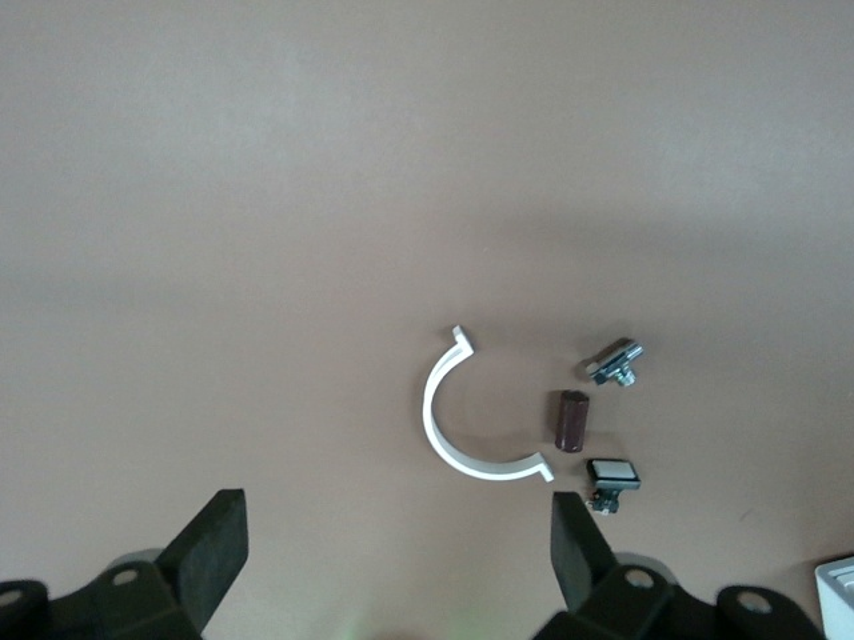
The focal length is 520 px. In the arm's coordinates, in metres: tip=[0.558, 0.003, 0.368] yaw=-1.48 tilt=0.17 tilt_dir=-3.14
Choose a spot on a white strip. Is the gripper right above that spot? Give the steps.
White strip: pixel (531, 466)
Spot straight below the gripper: (426, 294)
Error right in the image ≈ 0.112 m
Error up in the image ≈ -0.190 m
Image right, in the arm's axes = (cos(yaw), sin(yaw)) = (cos(-1.48), sin(-1.48)) = (0.091, -0.996)
Image up, in the arm's axes = (-sin(yaw), cos(yaw)) = (0.996, 0.091)
Move = error right × image right + error up × image up = 0.112 × (0.091, -0.996) + (-0.190) × (0.996, 0.091) = (-0.179, -0.129) m
New position = tip + move = (0.558, 0.003) + (-0.179, -0.129) = (0.379, -0.126) m
Length of the move = √((-0.179)² + (-0.129)²) = 0.221 m
Lined up (within 0.02 m)? 0.221 ≥ 0.02, so no
